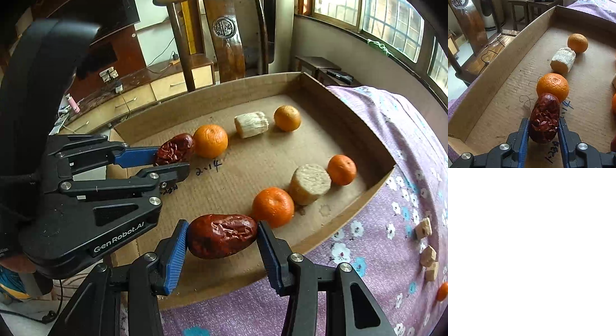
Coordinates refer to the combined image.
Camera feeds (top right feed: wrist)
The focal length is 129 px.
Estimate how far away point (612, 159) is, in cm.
6.5
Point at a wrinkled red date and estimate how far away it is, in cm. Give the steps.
Position in the image: (544, 118)
Edges: (541, 143), (548, 92)
Size in the image = √((548 - 541)² + (143 - 92)²) = 51 px
Real size ≈ 4.5 cm
Distance = focal length · real size / size in the image = 129 · 4.5 / 51 = 11.4 cm
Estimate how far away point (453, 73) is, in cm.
119.0
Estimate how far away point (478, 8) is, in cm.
134.6
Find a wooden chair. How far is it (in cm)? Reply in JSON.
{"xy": [464, 5], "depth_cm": 42.4}
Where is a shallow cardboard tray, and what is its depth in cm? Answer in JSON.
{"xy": [510, 56], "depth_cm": 16.7}
